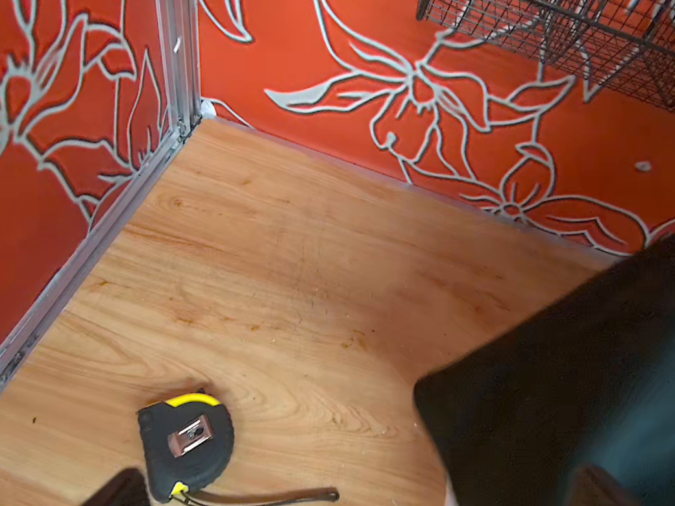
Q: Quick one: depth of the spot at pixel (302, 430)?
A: Roughly 41.2 cm.
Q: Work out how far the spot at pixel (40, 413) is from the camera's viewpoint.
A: Around 38.3 cm.
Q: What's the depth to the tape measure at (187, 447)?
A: Roughly 35.6 cm from the viewpoint.
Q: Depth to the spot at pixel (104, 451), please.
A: About 37.6 cm.
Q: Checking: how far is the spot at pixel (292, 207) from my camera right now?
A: Its depth is about 56.4 cm.
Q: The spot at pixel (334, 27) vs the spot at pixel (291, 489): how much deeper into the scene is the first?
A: Looks like 13.1 cm.
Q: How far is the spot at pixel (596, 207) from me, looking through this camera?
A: Roughly 60.4 cm.
